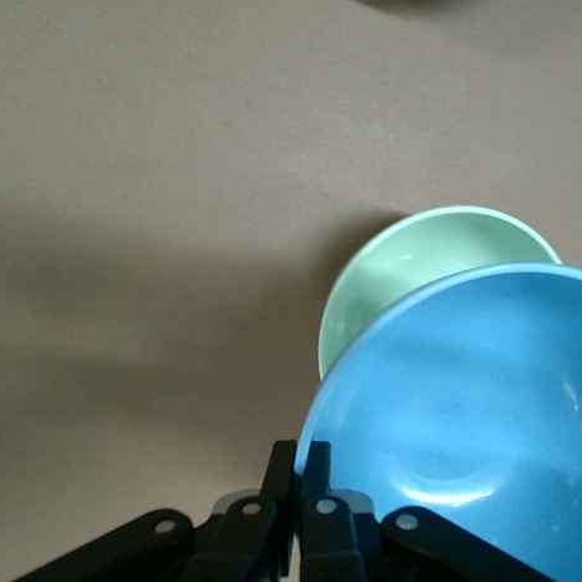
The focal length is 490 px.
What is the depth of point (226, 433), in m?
0.277
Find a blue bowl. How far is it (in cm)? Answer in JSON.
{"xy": [520, 399], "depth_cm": 16.4}
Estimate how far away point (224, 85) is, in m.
0.243
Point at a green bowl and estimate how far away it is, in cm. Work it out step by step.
Pixel: (439, 242)
Edges: (323, 317), (520, 222)
Span in the image = sqrt((520 - 323)^2 + (317 - 222)^2) = 219 px
Physical span: about 10.5 cm
Depth = focal length * physical span / span in the image = 490 * 10.5 / 219 = 23.5 cm
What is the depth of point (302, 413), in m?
0.285
